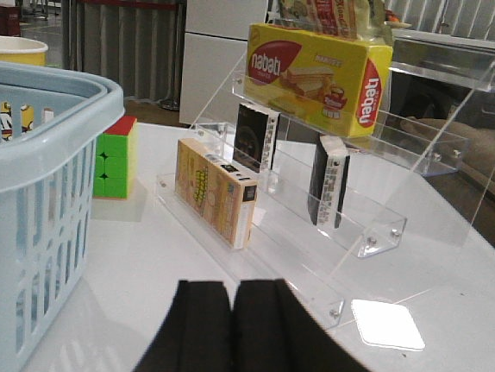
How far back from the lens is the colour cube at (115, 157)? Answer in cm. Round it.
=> Estimated at 54 cm.
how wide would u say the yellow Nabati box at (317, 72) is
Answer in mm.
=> Around 91 mm, I'd say.
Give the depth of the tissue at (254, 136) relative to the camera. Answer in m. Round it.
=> Its depth is about 0.50 m.
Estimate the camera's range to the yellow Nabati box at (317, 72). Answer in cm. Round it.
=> Depth: 45 cm.
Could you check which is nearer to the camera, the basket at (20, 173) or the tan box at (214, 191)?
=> The basket is nearer.
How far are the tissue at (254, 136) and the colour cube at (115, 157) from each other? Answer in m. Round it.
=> I'd say 0.18 m.
